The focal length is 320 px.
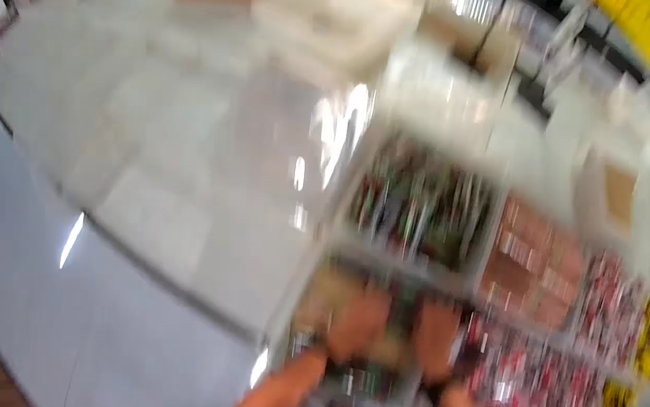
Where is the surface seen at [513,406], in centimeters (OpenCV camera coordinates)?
(42.5, 46.5, 53.3)

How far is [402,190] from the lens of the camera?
0.611 m

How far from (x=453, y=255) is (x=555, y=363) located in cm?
42.1

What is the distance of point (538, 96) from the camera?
0.819m

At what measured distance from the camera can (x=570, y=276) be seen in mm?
578

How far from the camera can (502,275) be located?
0.582m

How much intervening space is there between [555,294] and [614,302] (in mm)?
207

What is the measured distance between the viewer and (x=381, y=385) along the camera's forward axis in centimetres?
59.0

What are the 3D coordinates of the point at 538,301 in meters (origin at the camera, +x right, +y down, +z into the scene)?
(0.475, 0.213, 0.575)

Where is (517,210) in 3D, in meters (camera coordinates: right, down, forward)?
(0.425, 0.005, 0.620)

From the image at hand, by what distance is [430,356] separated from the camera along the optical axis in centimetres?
52.8

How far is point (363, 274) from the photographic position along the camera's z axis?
2.247 feet

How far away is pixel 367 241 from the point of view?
612 mm

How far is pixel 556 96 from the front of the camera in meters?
0.791
